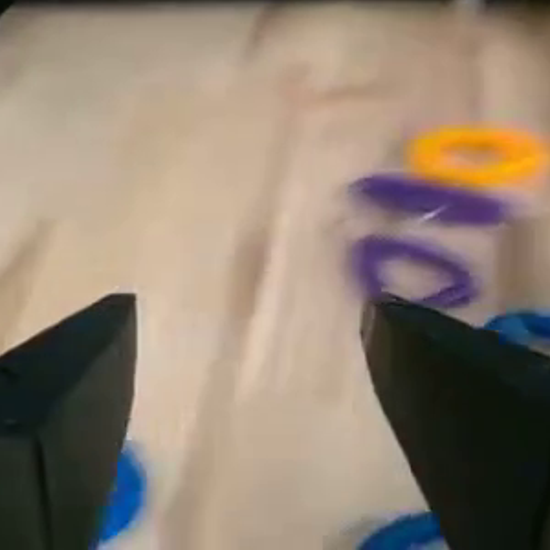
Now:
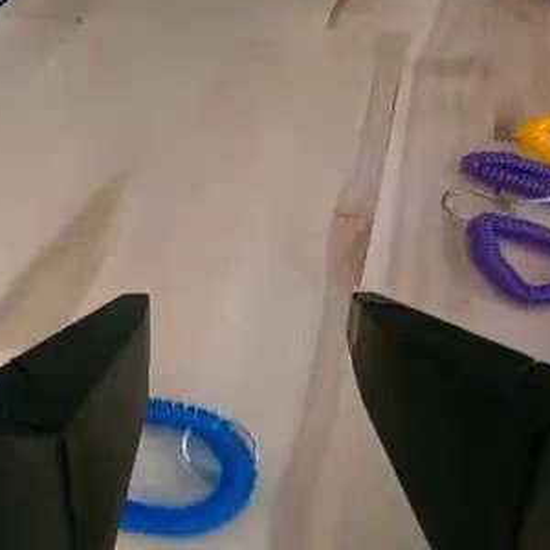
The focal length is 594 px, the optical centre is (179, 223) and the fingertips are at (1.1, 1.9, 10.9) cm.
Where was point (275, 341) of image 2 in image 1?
[178, 364]
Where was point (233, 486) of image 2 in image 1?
[125, 493]
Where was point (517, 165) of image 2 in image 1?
[407, 184]
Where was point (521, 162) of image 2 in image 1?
[411, 180]
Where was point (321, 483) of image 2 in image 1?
[214, 489]
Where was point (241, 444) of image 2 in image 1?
[134, 456]
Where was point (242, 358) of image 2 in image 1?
[148, 379]
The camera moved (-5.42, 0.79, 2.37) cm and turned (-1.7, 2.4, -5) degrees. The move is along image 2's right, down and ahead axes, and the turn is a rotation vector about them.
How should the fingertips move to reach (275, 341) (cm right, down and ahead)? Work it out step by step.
Match in image 1: (178, 364)
Lens distortion: small
Without the rotation = (178, 364) rotated by (1.7, -2.4, 5) degrees = (142, 344)
Disparity in x = 142 - 275 = -133 px
Pixels from centre = 142 - 179 = -37 px
Depth = (focal length * move right - pixels from centre * move ahead) / disparity = (594 * (-5.42) - (-37) * 2.37) / (-133) = (-3219.48 - (-87.69)) / (-133) = -3131.79 / (-133) = 23.5 cm
Right of the camera = (x - centre x) * depth / focal length = (275 - 179) * 23.5 / 594 = 3.8 cm
Down from the camera = (y - centre y) * depth / focal length = (341 - 223) * 23.5 / 594 = 4.7 cm
Offset = (right, down, depth) - fingertips = (3.8, 4.7, 23.5) - (1.1, 1.9, 10.9) = (2.7, 2.8, 12.6) cm
Between the fingers? no
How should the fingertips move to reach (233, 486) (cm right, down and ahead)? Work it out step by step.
Match in image 1: (125, 493)
Lens distortion: small
Without the rotation = (125, 493) rotated by (1.7, -2.4, 5) degrees = (78, 467)
Disparity in x = 78 - 233 = -155 px
Pixels from centre = 78 - 179 = -101 px
Depth = (focal length * move right - pixels from centre * move ahead) / disparity = (594 * (-5.42) - (-101) * 2.37) / (-155) = (-3219.48 - (-239.37)) / (-155) = -2980.11 / (-155) = 19.2 cm
Right of the camera = (x - centre x) * depth / focal length = (233 - 179) * 19.2 / 594 = 1.7 cm
Down from the camera = (y - centre y) * depth / focal length = (486 - 223) * 19.2 / 594 = 8.5 cm
Offset = (right, down, depth) - fingertips = (1.7, 8.5, 19.2) - (1.1, 1.9, 10.9) = (0.6, 6.6, 8.3) cm
Between the fingers? no
